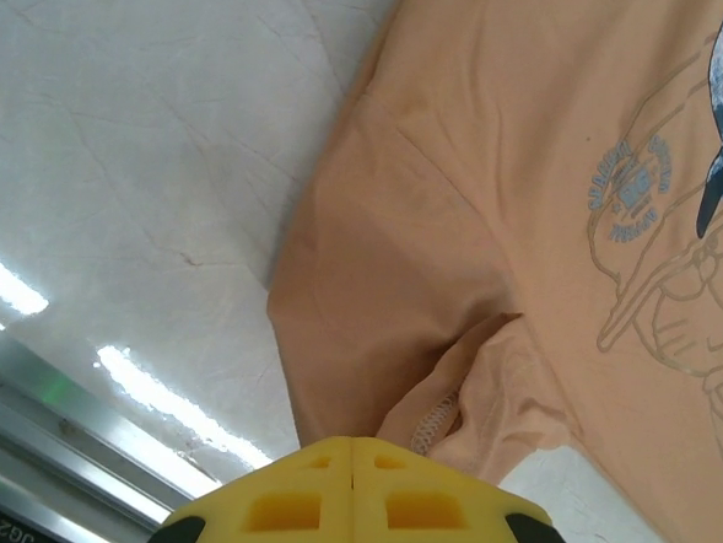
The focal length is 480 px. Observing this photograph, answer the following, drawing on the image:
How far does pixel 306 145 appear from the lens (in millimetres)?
166

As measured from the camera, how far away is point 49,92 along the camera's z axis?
13.9 centimetres

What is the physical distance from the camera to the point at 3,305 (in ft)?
0.474

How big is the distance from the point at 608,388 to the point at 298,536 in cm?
21.7

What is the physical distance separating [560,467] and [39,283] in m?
0.234

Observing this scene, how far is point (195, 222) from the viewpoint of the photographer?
159 millimetres

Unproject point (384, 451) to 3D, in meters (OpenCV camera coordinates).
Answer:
(0.004, 0.031, 0.082)

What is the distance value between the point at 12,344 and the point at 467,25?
0.617 ft

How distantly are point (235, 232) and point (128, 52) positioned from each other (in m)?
0.063

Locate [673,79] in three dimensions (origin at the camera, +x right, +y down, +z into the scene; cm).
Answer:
(13.5, -8.3, 21.2)

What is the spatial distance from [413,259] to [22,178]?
130 millimetres

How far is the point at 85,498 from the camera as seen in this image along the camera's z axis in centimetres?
16.4

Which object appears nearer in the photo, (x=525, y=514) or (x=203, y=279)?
(x=525, y=514)

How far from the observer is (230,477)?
0.589 feet

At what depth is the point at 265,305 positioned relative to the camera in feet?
0.562

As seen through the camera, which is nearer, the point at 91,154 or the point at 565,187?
the point at 91,154

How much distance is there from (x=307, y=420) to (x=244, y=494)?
0.377ft

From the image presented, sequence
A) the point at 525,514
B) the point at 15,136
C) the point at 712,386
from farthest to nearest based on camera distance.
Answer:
the point at 712,386 > the point at 15,136 > the point at 525,514

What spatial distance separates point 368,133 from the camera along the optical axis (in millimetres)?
170

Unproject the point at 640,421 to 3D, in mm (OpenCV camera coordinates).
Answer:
(141, 76, 244)

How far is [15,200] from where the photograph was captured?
141 millimetres

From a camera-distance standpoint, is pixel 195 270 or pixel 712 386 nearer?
pixel 195 270

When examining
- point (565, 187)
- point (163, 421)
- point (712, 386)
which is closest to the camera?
point (163, 421)
